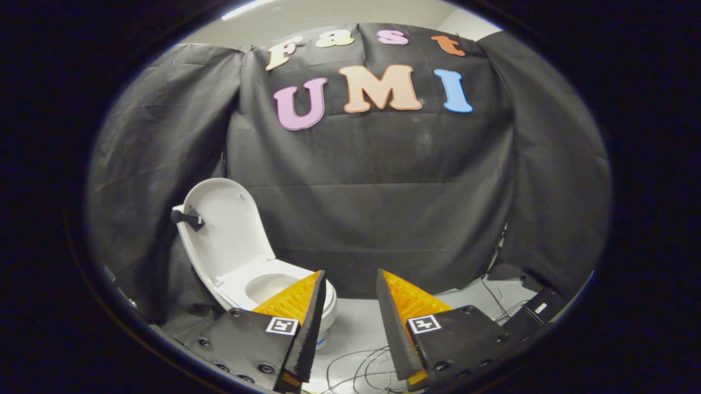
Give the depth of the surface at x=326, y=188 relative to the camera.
78.2 cm
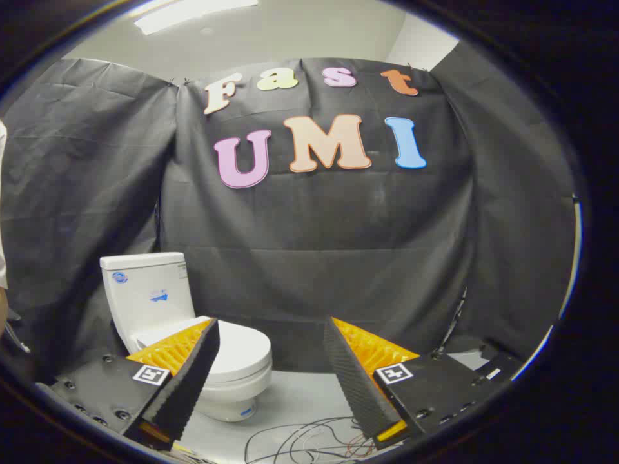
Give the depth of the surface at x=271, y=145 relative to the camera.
83.7 cm
